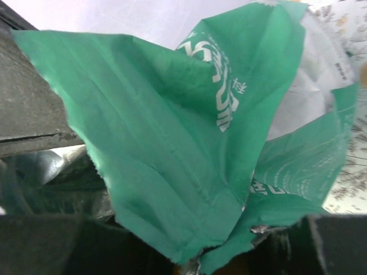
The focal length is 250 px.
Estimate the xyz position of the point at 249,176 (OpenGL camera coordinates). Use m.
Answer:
(0.020, -0.012, -0.074)

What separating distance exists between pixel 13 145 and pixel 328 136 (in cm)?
14.5

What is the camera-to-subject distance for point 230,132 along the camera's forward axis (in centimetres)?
8.5

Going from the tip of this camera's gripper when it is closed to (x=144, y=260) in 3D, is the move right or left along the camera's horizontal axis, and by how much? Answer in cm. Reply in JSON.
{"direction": "left", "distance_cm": 2.4}

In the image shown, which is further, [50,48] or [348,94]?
[348,94]

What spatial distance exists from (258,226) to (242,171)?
0.055ft

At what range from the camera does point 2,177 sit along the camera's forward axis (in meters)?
0.092

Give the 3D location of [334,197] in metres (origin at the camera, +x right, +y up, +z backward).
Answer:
(0.178, -0.072, -0.274)

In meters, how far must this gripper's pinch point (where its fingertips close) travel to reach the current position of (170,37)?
0.440

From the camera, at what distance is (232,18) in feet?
0.376

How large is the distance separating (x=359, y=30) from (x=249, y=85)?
0.321m

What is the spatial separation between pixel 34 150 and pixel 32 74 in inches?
0.84

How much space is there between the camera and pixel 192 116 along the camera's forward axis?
77 mm

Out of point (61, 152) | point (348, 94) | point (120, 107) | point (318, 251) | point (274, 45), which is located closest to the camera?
point (318, 251)

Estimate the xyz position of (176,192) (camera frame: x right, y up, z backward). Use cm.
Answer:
(-0.1, -1.3, -6.1)

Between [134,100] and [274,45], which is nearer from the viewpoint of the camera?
[134,100]

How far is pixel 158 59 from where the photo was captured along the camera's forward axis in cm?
7.1

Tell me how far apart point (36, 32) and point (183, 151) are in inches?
1.90

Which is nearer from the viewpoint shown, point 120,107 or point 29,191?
point 120,107

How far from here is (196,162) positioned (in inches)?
2.56

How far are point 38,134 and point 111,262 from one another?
4.3 centimetres

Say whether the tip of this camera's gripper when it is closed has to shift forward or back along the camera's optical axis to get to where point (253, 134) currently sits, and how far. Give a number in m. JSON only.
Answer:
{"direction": "back", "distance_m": 0.067}

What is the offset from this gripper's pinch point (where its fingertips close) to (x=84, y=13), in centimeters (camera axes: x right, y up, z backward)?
(-18.9, 24.2, -31.2)

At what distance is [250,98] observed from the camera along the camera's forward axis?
0.315 feet

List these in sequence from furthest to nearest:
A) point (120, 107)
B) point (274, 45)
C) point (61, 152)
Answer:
1. point (274, 45)
2. point (61, 152)
3. point (120, 107)

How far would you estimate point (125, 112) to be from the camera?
62 mm

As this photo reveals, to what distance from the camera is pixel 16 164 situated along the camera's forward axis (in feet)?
0.305
